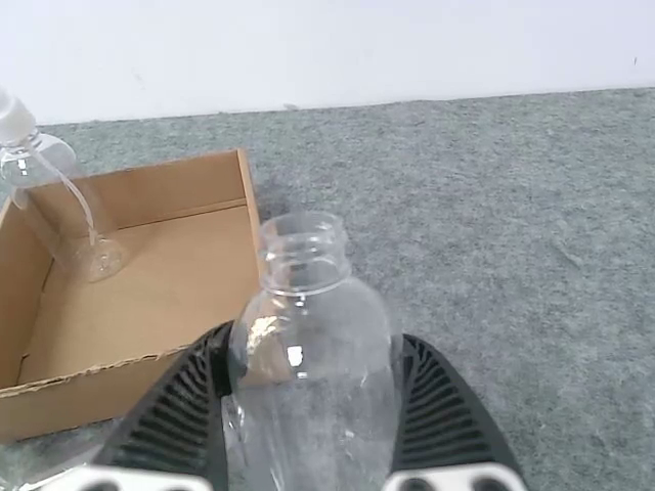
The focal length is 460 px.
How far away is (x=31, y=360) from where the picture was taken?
270 mm

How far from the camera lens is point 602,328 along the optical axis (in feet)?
0.883

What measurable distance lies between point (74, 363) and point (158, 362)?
0.291 ft

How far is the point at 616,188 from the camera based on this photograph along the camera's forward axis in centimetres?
35.6

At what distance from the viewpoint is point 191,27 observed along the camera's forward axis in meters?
0.410

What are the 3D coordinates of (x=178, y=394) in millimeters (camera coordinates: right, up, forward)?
(-33, -31, 97)

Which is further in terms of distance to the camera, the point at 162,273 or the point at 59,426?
the point at 162,273

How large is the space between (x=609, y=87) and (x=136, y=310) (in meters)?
0.483

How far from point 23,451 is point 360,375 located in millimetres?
217

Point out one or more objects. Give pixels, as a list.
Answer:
- uncapped bottle [306,297]

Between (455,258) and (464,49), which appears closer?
(455,258)

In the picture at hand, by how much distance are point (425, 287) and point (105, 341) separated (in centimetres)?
19.8

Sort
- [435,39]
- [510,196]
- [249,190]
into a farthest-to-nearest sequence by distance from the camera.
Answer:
[435,39] → [510,196] → [249,190]

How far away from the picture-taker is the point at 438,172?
38.2 centimetres

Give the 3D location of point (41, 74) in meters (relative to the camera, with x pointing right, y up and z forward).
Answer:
(-0.279, 0.162, 0.434)

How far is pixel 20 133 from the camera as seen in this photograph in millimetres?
241

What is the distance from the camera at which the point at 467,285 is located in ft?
0.971

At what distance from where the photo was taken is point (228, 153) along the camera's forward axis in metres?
0.324
